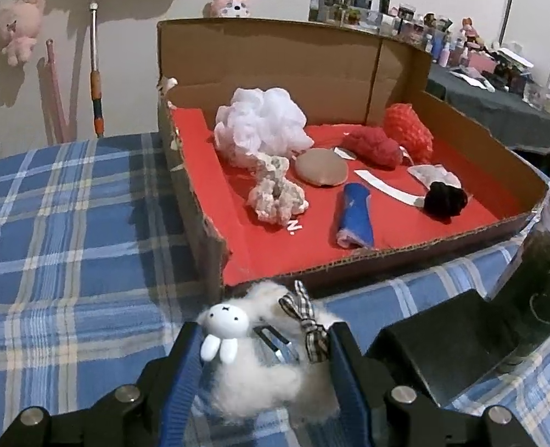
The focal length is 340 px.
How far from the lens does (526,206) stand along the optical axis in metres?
0.306

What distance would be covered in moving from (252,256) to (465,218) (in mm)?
235

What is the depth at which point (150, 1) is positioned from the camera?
93.8 centimetres

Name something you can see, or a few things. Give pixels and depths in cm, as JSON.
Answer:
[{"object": "plaid table", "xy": [17, 260], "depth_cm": 20.0}, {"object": "red-lined box", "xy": [203, 216], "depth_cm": 16.6}]

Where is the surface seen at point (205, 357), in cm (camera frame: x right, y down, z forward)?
(-2.3, 4.5, 10.6)

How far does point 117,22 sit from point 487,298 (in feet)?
4.165

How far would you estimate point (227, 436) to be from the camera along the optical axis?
0.450ft

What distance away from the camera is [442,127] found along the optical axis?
1.342 feet

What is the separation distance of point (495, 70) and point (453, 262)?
1.615 metres

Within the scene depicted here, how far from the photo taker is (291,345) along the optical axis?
0.387 feet

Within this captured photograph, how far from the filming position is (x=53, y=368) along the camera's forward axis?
0.147 meters

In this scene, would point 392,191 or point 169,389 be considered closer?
point 169,389

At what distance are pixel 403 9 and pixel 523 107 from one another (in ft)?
2.022

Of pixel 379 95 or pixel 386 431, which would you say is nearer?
pixel 386 431

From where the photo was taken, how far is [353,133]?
38.4cm

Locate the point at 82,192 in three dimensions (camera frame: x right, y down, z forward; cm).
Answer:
(-17.8, -3.1, 27.5)

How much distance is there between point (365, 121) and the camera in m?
0.464

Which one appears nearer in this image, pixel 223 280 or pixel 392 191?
pixel 223 280
